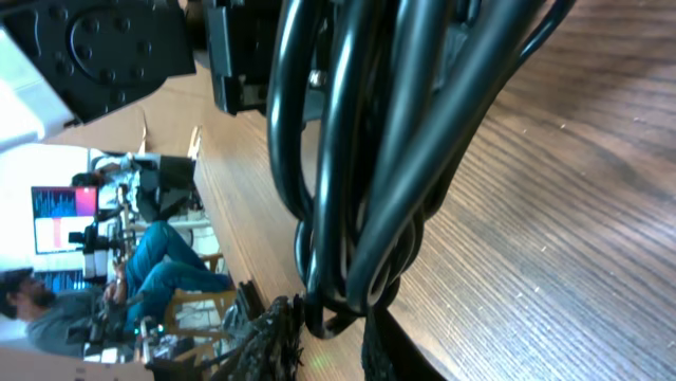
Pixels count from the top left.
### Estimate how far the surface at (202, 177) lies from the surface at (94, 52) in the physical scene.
0.62 m

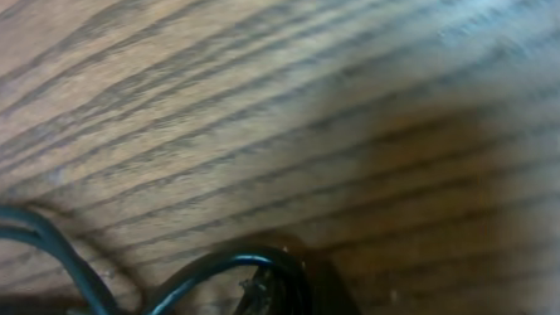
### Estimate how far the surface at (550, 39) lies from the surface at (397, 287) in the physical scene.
0.07 m

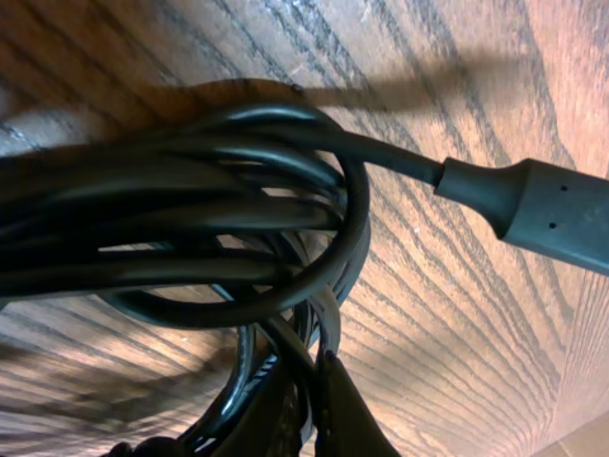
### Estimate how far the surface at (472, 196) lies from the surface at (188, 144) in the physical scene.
0.05 m

